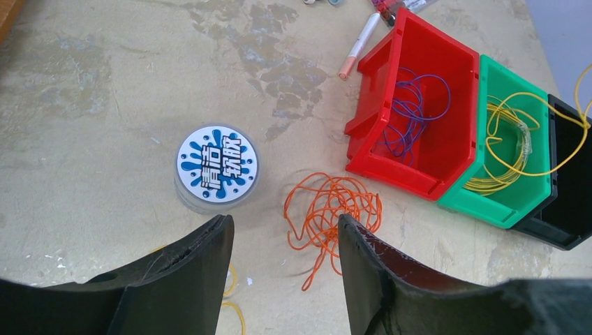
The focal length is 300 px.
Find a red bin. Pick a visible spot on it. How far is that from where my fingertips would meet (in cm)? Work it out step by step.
Where the fingertips would meet: pixel (284, 221), depth: about 14.8 cm
Red bin: pixel (418, 49), depth: about 35.5 cm
Ahead = object depth - fingertip depth = 35.5 - 14.8 = 20.7 cm
Right of the fingertips: about 14.8 cm
Down from the fingertips: about -16.9 cm
Distance = sqrt(ahead^2 + right^2 + down^2) = sqrt(20.7^2 + 14.8^2 + (-16.9)^2) = 30.5 cm
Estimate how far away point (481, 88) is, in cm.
33.9
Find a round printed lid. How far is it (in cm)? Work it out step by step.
Position in the image: (216, 157)
Opposite edges: (177, 168), (257, 161)
Size in the image = sqrt((257 - 177)^2 + (168 - 161)^2) = 80 px
Physical size: about 5.8 cm
Depth = focal length * physical size / size in the image = 300 * 5.8 / 80 = 21.8 cm
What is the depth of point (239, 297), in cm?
27.4
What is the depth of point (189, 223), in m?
0.271
